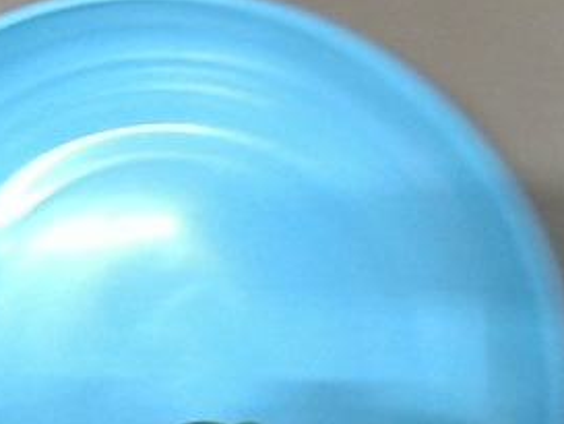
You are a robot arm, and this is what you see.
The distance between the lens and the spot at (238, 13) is 0.188 m.
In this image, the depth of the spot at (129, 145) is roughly 0.206 m.
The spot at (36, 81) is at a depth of 0.199 m.
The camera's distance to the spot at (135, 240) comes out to 0.208 m.
